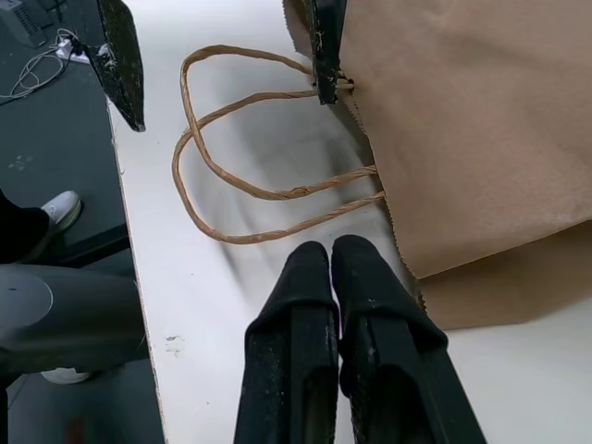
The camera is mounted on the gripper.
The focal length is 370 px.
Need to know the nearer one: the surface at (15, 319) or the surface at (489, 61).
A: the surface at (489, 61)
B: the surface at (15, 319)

A: the surface at (489, 61)

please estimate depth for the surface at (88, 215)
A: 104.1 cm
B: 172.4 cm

A: 104.1 cm

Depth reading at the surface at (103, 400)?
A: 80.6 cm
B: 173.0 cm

A: 80.6 cm

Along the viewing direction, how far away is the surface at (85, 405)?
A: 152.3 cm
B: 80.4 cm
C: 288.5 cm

B: 80.4 cm

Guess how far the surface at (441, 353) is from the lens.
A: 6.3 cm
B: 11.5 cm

A: 6.3 cm

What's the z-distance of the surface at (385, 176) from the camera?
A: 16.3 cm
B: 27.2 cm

A: 16.3 cm

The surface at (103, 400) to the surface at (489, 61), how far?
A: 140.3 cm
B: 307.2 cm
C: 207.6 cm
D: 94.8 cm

D: 94.8 cm

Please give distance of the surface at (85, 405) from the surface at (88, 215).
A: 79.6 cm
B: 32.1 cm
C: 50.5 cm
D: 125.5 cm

C: 50.5 cm

